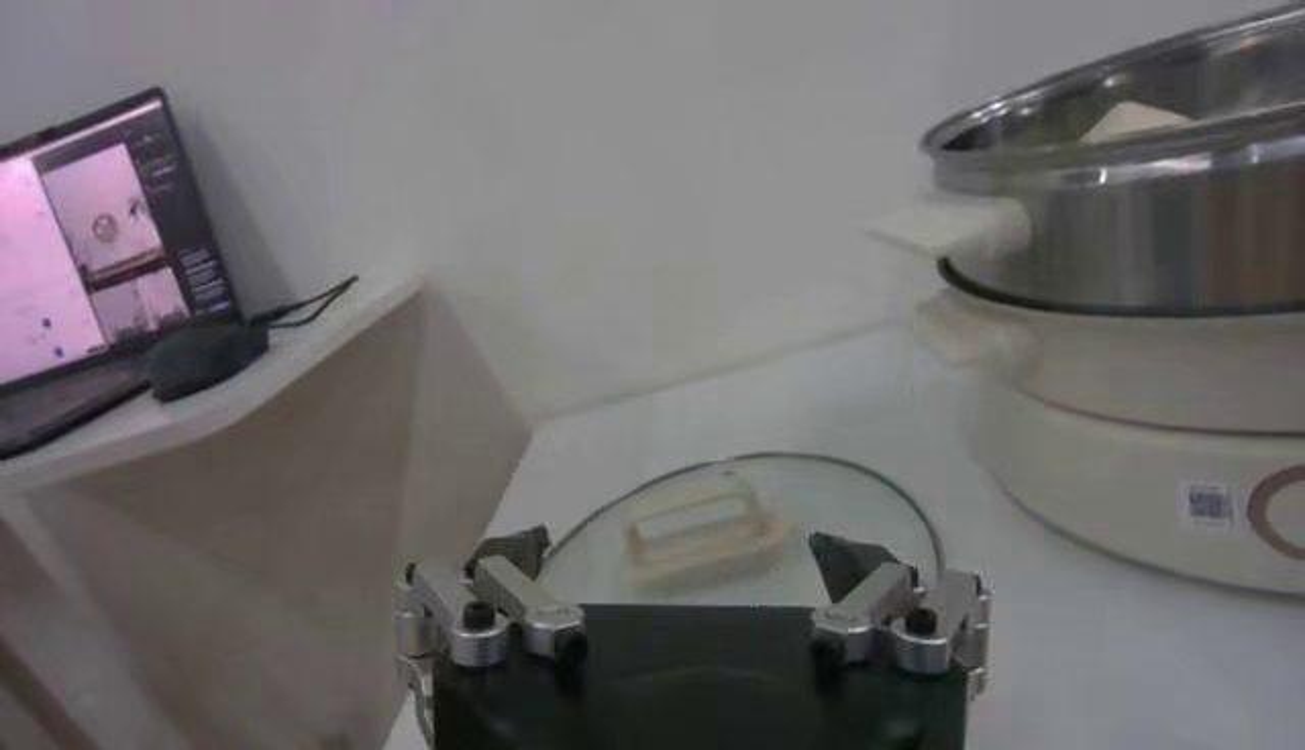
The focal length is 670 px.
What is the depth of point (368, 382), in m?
0.790
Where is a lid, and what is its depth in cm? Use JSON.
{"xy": [700, 541], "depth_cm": 42.4}
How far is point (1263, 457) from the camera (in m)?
0.272
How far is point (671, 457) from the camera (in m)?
0.603
